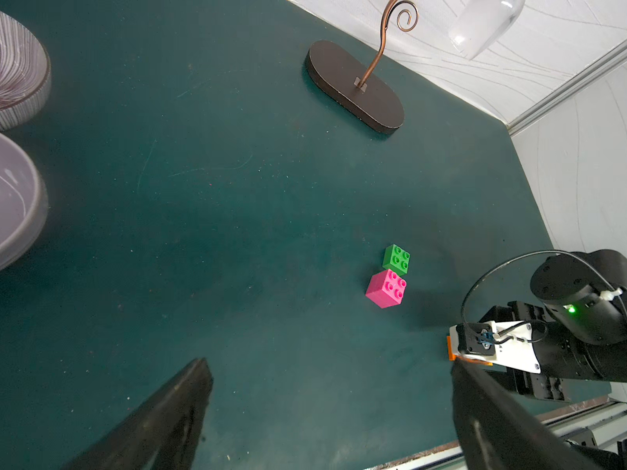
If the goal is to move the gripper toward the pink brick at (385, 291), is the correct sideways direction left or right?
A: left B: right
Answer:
B
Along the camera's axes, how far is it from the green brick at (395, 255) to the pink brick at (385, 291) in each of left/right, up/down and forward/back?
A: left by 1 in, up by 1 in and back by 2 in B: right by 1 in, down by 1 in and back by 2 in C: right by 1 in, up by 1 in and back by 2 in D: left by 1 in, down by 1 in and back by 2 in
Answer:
D
